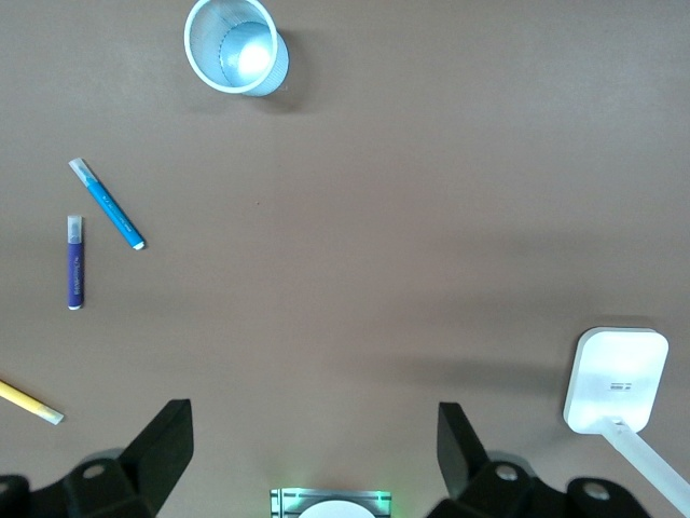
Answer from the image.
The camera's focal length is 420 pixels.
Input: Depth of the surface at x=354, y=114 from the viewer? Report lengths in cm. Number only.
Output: 50.5
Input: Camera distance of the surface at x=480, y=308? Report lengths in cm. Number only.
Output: 57.9
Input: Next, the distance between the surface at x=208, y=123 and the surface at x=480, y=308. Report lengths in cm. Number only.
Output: 43.0
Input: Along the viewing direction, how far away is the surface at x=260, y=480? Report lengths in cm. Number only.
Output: 66.6
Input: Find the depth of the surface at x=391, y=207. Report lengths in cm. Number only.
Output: 53.8
